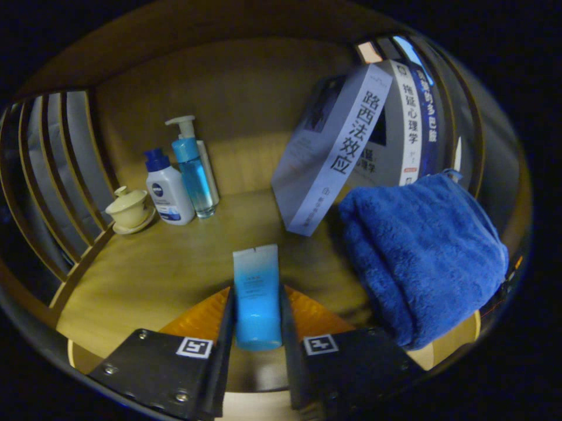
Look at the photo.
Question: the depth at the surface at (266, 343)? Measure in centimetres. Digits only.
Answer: 8.9

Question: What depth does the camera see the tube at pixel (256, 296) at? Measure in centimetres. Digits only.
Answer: 12.0

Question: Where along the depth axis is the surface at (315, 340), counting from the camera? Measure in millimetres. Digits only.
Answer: 60

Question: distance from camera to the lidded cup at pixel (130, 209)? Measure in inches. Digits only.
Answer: 8.8

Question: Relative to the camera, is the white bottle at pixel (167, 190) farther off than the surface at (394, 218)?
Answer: yes

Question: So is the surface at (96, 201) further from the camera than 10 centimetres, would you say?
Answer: yes

